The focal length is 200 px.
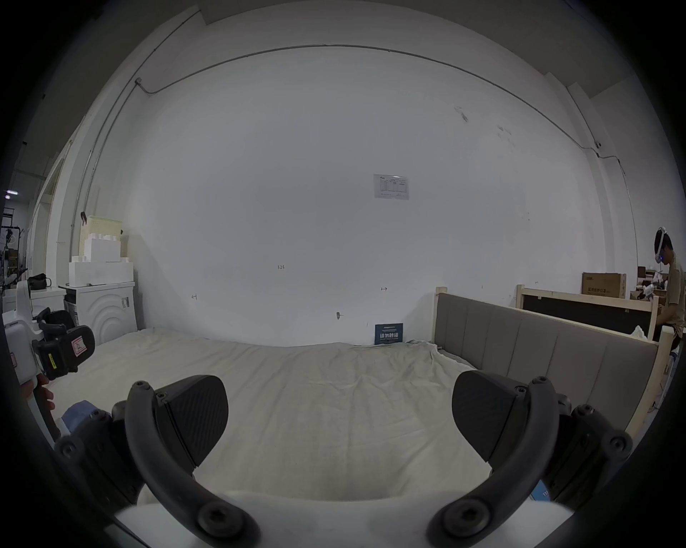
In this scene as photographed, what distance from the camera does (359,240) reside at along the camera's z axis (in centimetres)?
118.0

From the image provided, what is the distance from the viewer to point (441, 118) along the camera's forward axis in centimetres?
118.4

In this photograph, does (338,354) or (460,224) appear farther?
(460,224)

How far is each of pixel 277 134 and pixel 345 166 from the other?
537mm

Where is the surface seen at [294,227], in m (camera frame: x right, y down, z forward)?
(-0.287, -0.281, 1.158)

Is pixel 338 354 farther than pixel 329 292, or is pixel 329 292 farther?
pixel 329 292

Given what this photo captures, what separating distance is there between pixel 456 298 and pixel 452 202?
0.702m

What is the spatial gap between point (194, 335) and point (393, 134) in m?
1.969

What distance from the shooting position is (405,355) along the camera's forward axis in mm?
945

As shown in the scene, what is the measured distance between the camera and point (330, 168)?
45.60 inches

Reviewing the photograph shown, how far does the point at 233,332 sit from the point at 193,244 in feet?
2.145

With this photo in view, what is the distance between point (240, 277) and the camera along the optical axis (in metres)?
1.148

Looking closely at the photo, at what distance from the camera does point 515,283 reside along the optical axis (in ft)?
4.076

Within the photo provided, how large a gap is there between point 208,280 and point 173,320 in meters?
0.471

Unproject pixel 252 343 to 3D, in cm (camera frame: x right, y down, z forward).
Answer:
(-57.3, 43.6, 115.6)

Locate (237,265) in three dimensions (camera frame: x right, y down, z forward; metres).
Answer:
(-0.657, -0.055, 1.145)

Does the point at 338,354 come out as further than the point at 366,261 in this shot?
No

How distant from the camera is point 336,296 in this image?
3.873ft

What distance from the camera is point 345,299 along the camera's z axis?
1184mm

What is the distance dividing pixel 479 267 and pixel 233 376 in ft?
5.165

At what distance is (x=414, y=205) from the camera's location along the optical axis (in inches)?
46.94
